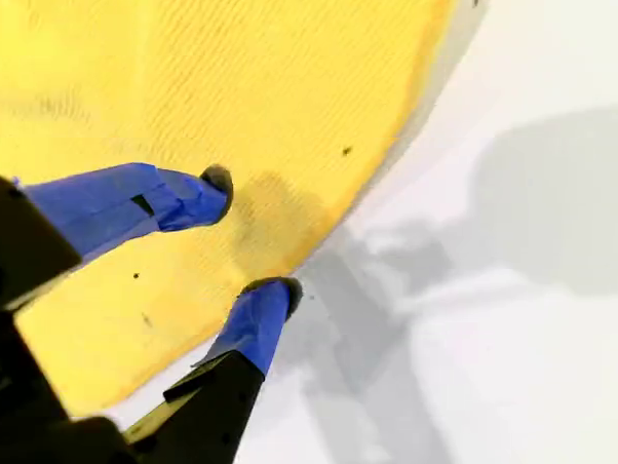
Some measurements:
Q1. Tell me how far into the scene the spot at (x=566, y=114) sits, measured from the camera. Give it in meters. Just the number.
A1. 0.127

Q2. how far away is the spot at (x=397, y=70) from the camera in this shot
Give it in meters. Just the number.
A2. 0.139

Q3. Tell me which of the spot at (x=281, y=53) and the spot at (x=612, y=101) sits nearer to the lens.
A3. spot at (x=612, y=101)

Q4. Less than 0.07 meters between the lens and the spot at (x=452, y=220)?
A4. no

